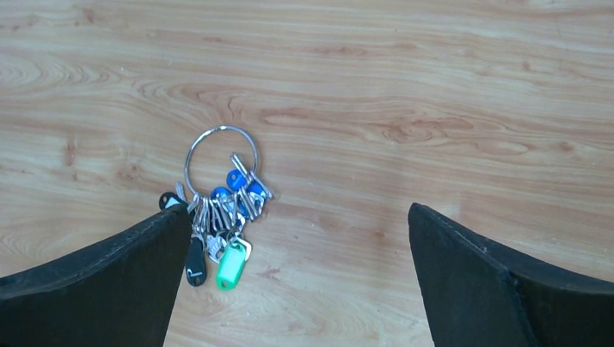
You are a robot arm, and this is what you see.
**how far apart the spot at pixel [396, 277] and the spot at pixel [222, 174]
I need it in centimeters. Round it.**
Roughly 20 cm.

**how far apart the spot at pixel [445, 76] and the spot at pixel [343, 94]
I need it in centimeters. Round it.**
Roughly 10 cm.

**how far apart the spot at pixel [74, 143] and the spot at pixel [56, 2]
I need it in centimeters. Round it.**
Roughly 21 cm.

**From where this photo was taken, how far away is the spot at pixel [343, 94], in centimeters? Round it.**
Roughly 38 cm.

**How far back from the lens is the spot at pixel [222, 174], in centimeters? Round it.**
Roughly 39 cm.

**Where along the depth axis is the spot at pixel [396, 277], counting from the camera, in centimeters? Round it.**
Roughly 34 cm.

